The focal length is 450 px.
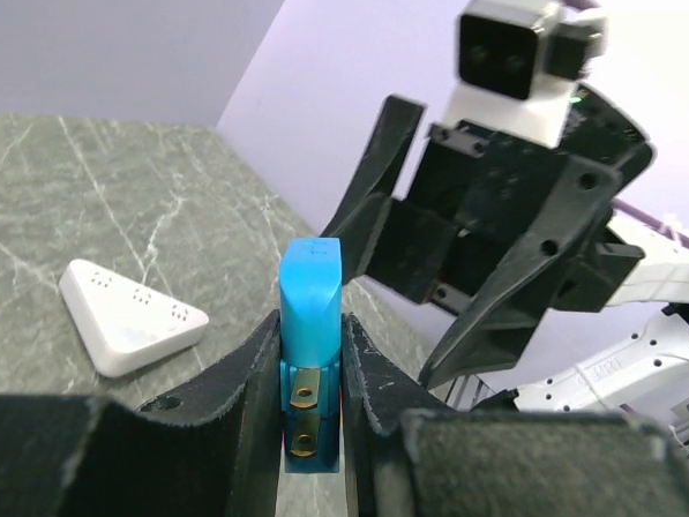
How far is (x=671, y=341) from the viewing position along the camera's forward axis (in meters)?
0.462

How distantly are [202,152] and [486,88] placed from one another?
27.77 inches

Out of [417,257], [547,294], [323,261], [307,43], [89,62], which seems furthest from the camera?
[307,43]

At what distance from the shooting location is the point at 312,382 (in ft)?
0.374

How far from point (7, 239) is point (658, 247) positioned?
595mm

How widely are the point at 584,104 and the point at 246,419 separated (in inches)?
10.72

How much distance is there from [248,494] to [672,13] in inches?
31.47

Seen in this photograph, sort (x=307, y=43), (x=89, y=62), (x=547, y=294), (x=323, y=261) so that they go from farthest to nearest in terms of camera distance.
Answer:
(x=307, y=43) > (x=89, y=62) > (x=547, y=294) > (x=323, y=261)

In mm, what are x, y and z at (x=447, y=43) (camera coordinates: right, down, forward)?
(168, -353, 748)

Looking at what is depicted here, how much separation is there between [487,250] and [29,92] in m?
0.654

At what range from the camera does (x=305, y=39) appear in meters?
0.849

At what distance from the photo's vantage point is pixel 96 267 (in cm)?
45.6

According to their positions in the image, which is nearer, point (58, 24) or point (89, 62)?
point (58, 24)

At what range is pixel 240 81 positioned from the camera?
92.6 cm

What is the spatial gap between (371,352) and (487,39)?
173 mm

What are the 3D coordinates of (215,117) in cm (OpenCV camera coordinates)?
(-27.2, -29.7, 94.6)

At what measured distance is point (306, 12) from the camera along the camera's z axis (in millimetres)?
838

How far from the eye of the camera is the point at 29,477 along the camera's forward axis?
30 mm

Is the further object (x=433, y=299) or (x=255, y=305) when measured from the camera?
(x=255, y=305)

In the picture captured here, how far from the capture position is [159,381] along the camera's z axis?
442mm

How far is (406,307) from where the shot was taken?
0.868 metres

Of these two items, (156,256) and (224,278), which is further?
(224,278)

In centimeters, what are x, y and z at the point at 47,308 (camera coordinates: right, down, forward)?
(-28.5, 4.8, 42.3)
